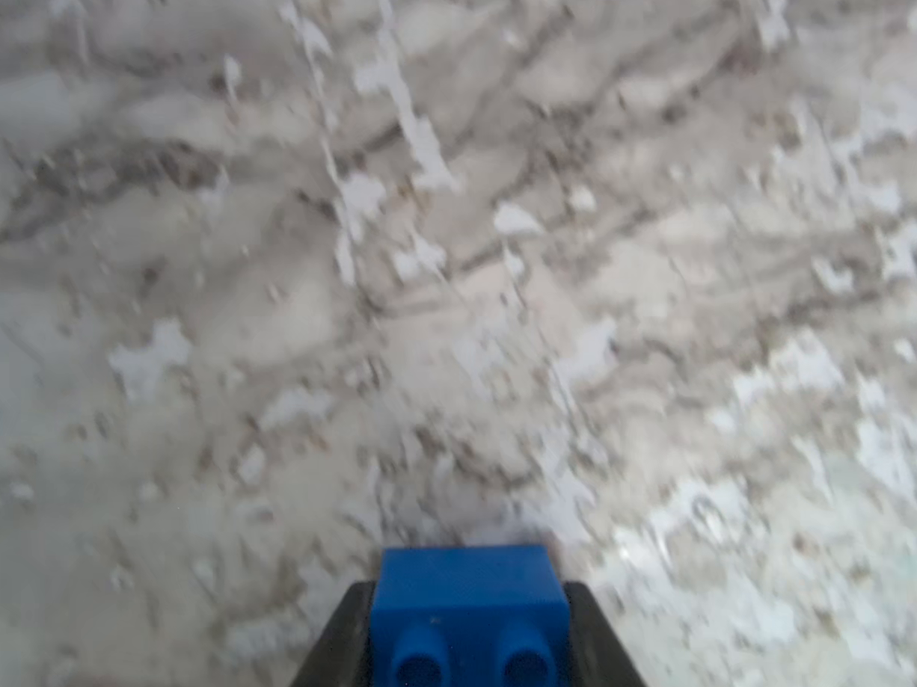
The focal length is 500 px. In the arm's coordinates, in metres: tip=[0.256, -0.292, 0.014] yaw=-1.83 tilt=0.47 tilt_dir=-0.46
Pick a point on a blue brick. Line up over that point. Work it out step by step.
Blue brick: pixel (470, 647)
Spot straight below the gripper: (459, 604)
Error right in the image ~ 0.000 m
Error up in the image ~ 0.003 m
Image right, in the arm's axes = (cos(yaw), sin(yaw)) = (cos(-1.83), sin(-1.83)) = (-0.256, -0.967)
Image up, in the arm's axes = (-sin(yaw), cos(yaw)) = (0.967, -0.256)
Move = error right * image right + error up * image up = 0.000 * (-0.256, -0.967) + 0.003 * (0.967, -0.256) = (0.003, -0.001) m
Target = tip + move = (0.256, -0.292) + (0.003, -0.001) = (0.259, -0.293) m
Length of the move = sqrt(0.003**2 + (-0.001)**2) = 0.003 m
Lined up before moving (within 0.02 m)? 0.003 < 0.02, so yes
